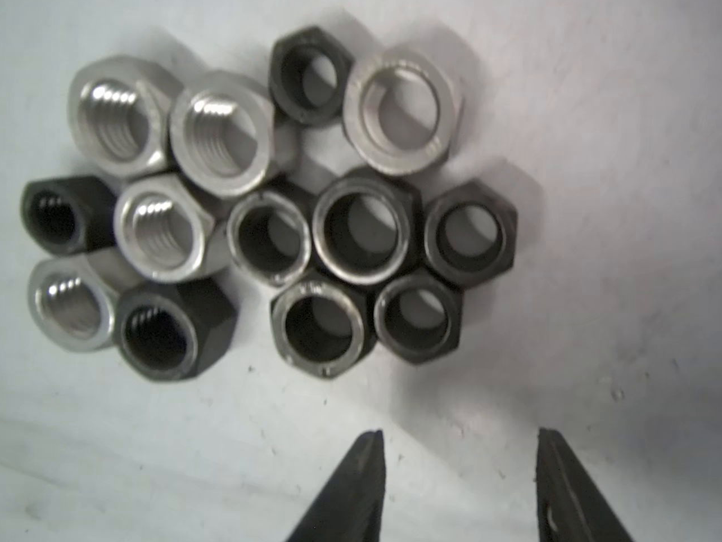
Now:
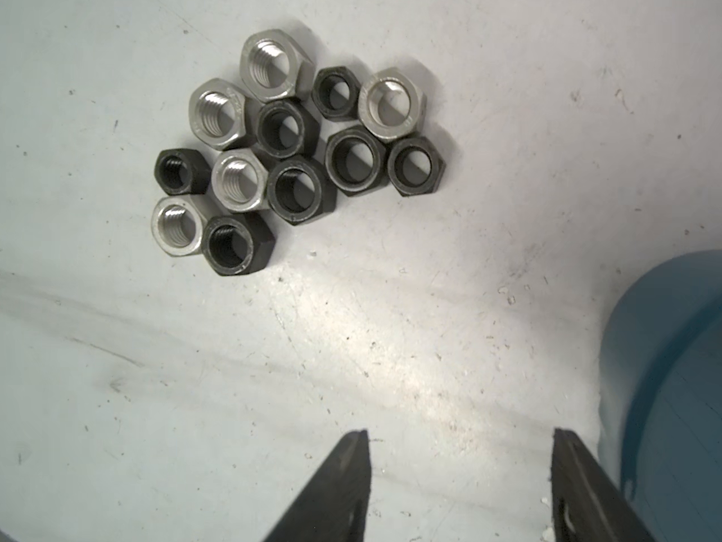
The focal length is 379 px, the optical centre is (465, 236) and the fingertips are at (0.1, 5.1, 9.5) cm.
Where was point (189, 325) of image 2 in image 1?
[124, 432]
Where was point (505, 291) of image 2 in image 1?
[608, 382]
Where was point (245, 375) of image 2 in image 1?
[214, 498]
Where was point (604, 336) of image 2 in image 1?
out of view
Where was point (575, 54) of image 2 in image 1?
out of view
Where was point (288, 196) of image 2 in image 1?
[261, 240]
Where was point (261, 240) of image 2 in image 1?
[209, 325]
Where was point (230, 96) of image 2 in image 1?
[139, 90]
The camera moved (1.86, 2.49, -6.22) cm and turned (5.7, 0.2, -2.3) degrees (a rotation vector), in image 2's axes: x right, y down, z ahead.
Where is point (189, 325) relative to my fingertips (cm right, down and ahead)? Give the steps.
Match in image 1: (124, 432)
Lens distortion: small
Corrected for the turn = (124, 432) rotated by (-5.7, -0.2, 2.3) degrees = (93, 468)
Parallax in y = 468 − 325 = 143 px
Pixels from centre = 468 − 236 = 232 px
Depth = (focal length × move down − pixels from centre × move ahead) / parallax = (379 × 2.49 − 232 × (-6.22)) / 143 = (943.71 − (-1443.04)) / 143 = 2386.75 / 143 = 16.7 cm
Right of the camera ≈ -12.2 cm
Down from the camera ≈ 3.6 cm
Offset = (right, down, depth) − fingertips = (-12.2, 3.6, 16.7) − (0.1, 5.1, 9.5) = (-12.3, -1.5, 7.2) cm
Between the fingers? no
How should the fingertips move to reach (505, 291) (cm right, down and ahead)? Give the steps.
Match in image 1: (608, 382)
Lens distortion: small
Corrected for the turn = (608, 382) rotated by (-5.7, -0.2, 2.3) degrees = (606, 433)
Parallax in y = 433 − 291 = 142 px
Pixels from centre = 433 − 236 = 197 px
Depth = (focal length × move down − pixels from centre × move ahead) / parallax = (379 × 2.49 − 197 × (-6.22)) / 142 = (943.71 − (-1225.34)) / 142 = 2169.05 / 142 = 15.3 cm
Right of the camera = (x − centre x) × depth / focal length = (505 − 465) × 15.3 / 379 = 1.6 cm
Down from the camera = (y − centre y) × depth / focal length = (291 − 236) × 15.3 / 379 = 2.2 cm
Offset = (right, down, depth) − fingertips = (1.6, 2.2, 15.3) − (0.1, 5.1, 9.5) = (1.5, -2.9, 5.8) cm
Between the fingers? no
